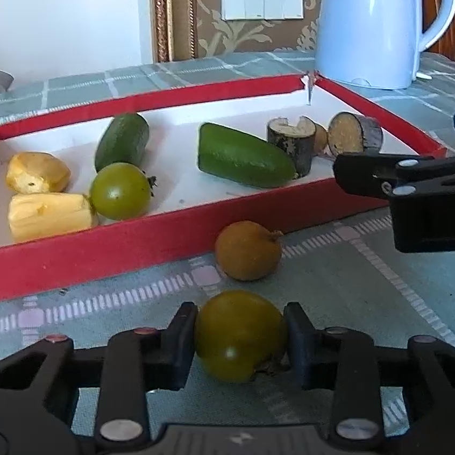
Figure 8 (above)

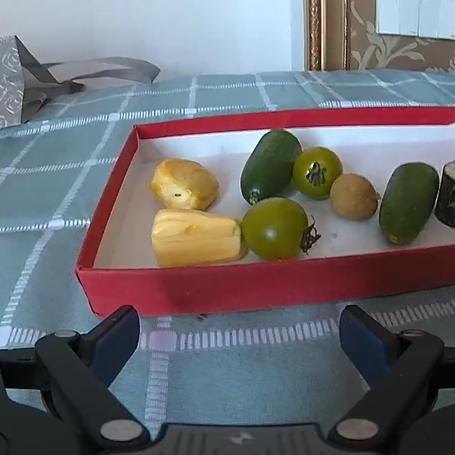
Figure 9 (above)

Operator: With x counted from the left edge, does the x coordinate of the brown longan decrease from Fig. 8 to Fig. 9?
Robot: no
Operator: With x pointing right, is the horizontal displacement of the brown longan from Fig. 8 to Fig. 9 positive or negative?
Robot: positive
